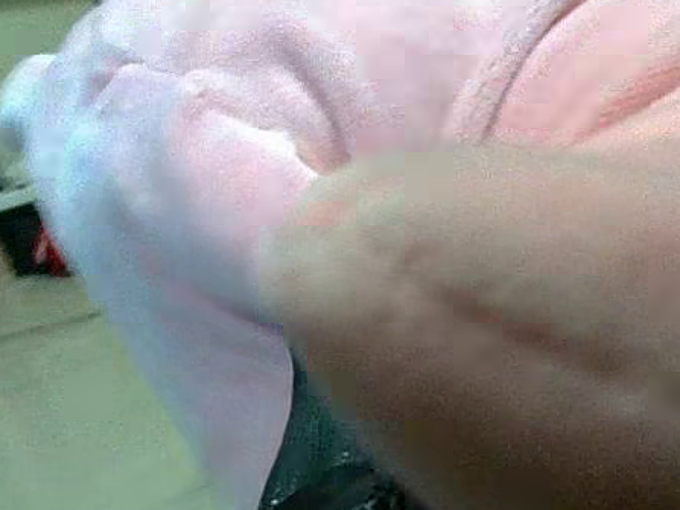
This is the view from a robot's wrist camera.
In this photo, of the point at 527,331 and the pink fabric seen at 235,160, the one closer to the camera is the point at 527,331.
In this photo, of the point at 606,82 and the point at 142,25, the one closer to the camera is the point at 606,82.
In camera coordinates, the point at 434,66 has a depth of 93 mm.
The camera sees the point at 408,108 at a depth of 92 mm.
